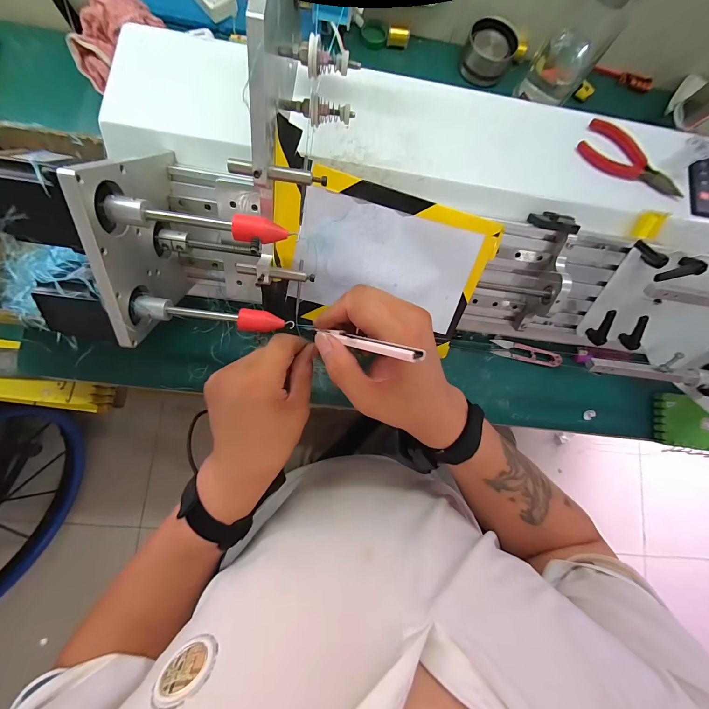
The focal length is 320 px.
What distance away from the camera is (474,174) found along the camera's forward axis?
1.087 ft

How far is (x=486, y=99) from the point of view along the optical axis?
32.8 centimetres

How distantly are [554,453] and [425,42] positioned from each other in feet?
4.360

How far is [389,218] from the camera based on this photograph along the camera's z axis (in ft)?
0.999

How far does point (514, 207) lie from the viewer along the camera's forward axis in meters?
0.341

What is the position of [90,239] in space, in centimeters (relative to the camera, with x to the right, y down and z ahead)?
(-18.6, -8.1, 22.3)

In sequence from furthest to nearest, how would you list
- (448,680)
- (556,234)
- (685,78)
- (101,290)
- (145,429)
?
1. (145,429)
2. (685,78)
3. (556,234)
4. (101,290)
5. (448,680)

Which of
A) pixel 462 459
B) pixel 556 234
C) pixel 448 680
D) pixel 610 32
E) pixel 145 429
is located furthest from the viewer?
pixel 145 429

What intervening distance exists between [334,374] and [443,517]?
18.8 cm

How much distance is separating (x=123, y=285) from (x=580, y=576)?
472 millimetres

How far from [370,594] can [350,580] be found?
18 millimetres

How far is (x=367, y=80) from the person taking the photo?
32.4cm

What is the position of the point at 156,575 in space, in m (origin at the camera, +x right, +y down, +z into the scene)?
(-0.180, 0.200, 0.286)

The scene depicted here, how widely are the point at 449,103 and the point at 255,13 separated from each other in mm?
218

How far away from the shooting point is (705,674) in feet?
0.683

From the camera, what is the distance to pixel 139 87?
30.8 cm

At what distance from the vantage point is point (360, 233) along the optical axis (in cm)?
31.0

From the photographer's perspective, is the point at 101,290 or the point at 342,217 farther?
the point at 342,217

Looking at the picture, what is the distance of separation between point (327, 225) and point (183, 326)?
0.772 feet

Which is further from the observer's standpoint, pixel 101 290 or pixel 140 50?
pixel 140 50

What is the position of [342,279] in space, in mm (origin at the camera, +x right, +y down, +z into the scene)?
(-13, -77, 324)

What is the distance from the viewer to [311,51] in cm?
21.6

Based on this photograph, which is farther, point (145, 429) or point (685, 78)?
point (145, 429)
